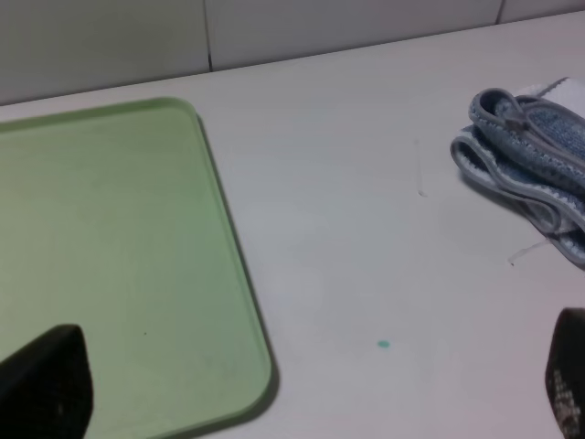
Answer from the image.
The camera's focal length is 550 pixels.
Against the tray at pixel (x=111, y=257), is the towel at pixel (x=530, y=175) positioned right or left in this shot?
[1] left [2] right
2
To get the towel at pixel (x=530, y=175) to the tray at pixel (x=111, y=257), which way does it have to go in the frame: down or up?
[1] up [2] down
2
